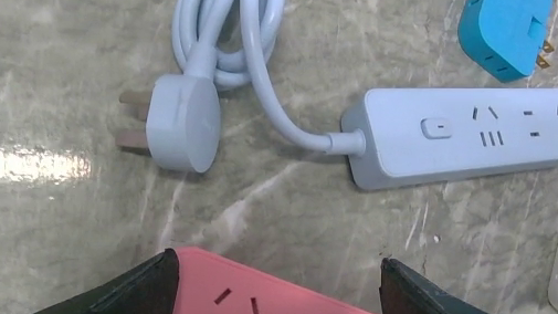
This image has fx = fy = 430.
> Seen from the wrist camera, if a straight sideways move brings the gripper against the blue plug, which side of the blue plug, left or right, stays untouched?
Right
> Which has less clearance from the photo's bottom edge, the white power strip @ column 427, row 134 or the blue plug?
The white power strip
